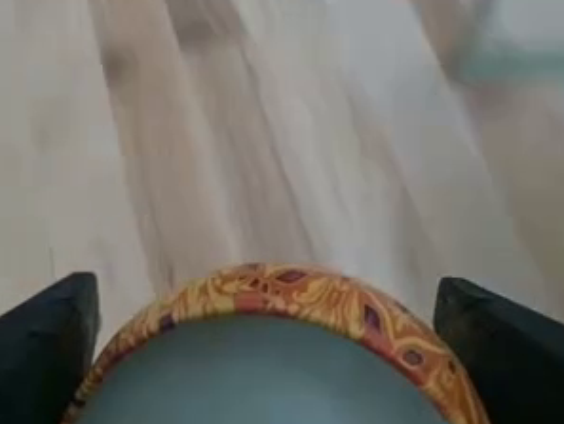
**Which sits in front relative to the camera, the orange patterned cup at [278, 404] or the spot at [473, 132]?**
The closer one is the orange patterned cup at [278, 404].

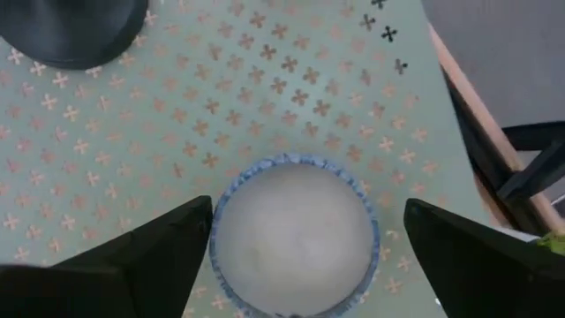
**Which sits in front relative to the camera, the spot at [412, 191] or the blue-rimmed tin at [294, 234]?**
The closer one is the blue-rimmed tin at [294, 234].

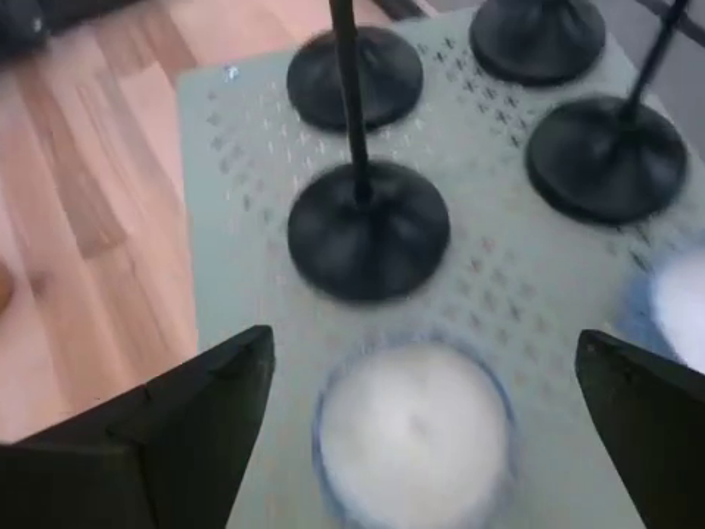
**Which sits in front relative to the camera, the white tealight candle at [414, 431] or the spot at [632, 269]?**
The closer one is the white tealight candle at [414, 431].

